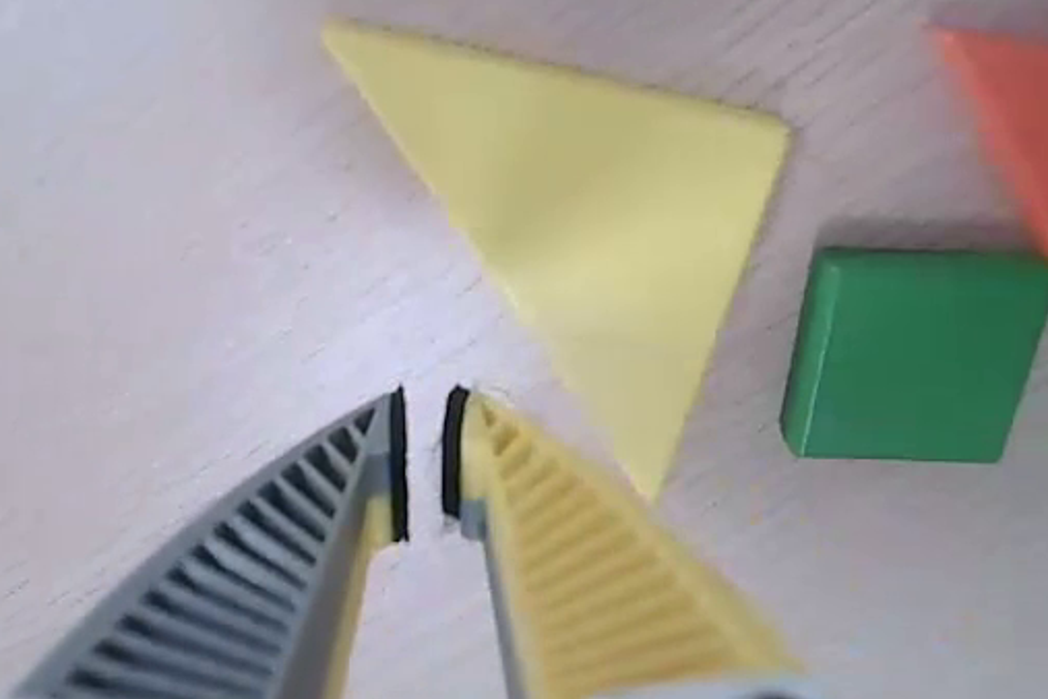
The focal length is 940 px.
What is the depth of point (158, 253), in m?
0.148
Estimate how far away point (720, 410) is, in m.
0.157
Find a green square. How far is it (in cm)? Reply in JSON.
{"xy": [916, 346], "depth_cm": 14.4}
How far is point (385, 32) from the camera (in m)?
0.132
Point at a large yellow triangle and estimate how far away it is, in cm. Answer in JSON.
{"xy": [608, 199], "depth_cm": 14.2}
